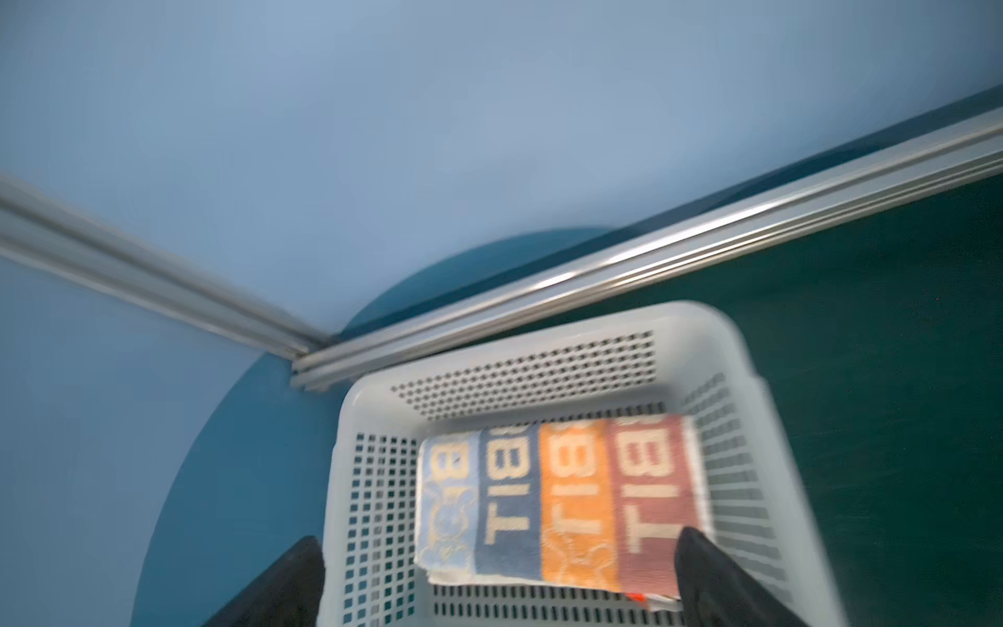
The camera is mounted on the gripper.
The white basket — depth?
~11.2 in
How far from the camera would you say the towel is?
~11.8 in
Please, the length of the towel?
~9.8 in
